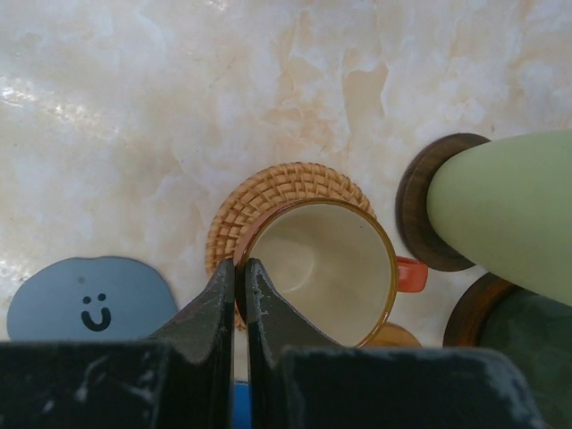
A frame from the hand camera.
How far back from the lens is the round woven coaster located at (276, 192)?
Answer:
21.6 centimetres
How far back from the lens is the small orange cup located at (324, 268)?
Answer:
18.3 centimetres
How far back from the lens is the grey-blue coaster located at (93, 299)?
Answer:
19.5 centimetres
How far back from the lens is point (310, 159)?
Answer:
22.5 centimetres
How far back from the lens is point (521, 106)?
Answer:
26.9 centimetres
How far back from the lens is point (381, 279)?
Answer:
15.9 centimetres
